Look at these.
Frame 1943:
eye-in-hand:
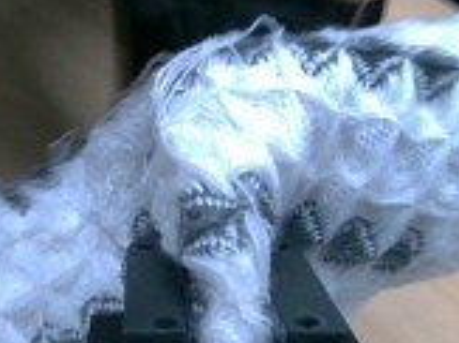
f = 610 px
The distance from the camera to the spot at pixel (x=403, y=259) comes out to 12.1 cm.
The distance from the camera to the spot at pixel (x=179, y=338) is 7.4 cm.
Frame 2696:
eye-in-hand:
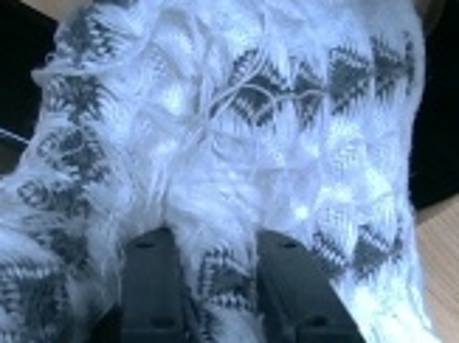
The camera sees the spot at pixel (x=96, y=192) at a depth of 8.9 cm.
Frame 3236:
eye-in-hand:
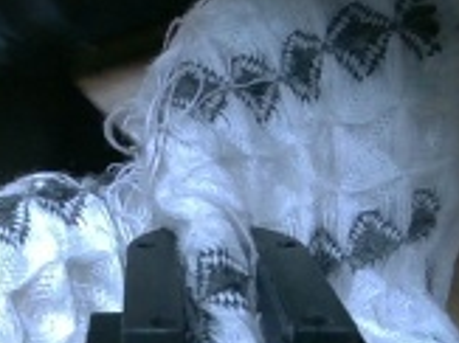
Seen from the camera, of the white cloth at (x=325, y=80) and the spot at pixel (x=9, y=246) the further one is the white cloth at (x=325, y=80).
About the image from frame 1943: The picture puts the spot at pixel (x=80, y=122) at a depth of 24.7 cm.
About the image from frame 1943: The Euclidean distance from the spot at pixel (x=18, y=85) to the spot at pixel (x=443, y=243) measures 19.2 cm.
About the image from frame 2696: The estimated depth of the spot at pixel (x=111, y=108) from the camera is 9.3 cm.
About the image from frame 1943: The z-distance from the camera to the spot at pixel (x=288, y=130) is 9.4 cm.
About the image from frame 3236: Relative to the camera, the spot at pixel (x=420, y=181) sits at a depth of 12.6 cm.
